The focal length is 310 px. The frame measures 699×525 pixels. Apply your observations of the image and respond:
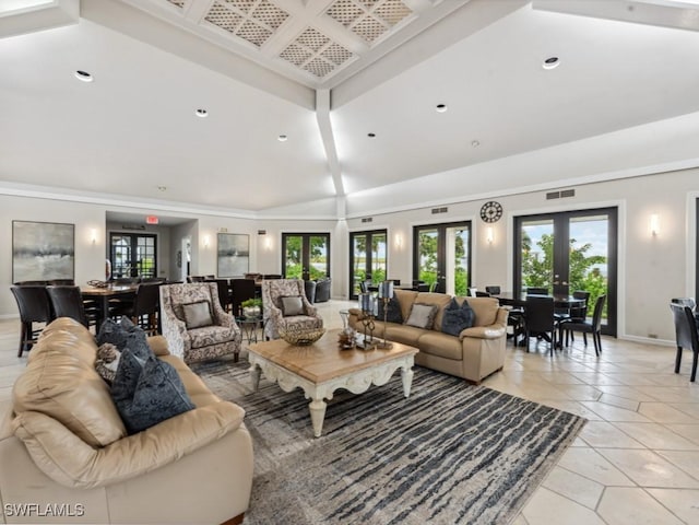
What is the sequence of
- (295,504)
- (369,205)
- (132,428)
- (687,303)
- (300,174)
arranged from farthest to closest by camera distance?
(369,205) → (300,174) → (687,303) → (295,504) → (132,428)

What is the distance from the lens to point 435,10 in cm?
335

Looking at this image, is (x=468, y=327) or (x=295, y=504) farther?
(x=468, y=327)

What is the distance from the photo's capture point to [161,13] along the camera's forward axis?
3.38 meters

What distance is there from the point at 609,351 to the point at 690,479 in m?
3.15

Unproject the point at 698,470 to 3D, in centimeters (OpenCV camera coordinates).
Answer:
(225, 134, 202)

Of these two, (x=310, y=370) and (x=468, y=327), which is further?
(x=468, y=327)

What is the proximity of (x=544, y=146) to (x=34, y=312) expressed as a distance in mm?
8324

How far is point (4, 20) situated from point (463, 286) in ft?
27.4

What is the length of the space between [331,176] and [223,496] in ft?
24.6

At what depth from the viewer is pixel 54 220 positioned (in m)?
7.19

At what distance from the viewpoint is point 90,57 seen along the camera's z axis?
3748 mm

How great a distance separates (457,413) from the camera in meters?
2.74

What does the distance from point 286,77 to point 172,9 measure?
177 cm

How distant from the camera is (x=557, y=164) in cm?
584

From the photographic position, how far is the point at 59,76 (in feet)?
13.2

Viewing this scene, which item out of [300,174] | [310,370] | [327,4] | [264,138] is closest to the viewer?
[310,370]

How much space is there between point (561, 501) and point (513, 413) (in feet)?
3.29

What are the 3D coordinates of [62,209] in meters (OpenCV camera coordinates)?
(-6.70, -1.24, 7.31)

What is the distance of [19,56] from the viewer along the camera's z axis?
12.0 ft

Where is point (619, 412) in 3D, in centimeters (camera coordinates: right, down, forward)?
(239, 133, 276)

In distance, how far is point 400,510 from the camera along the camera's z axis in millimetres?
1690

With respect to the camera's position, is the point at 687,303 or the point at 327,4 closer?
the point at 327,4
